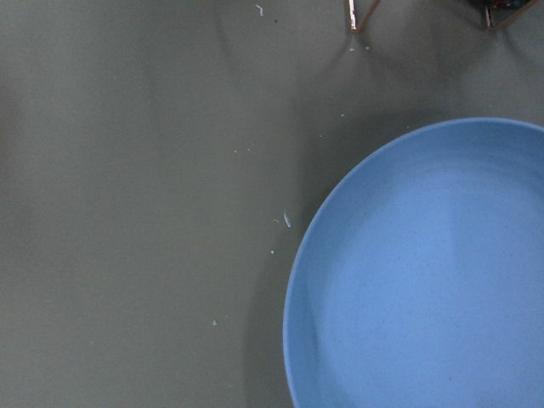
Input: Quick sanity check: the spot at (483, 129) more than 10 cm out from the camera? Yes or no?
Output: Yes
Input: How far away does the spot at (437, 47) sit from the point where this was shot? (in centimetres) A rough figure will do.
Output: About 25 cm
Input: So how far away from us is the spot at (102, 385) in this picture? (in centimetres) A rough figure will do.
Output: About 23 cm
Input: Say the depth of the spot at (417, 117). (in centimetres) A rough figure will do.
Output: About 24 cm
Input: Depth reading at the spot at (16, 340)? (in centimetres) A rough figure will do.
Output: About 22 cm
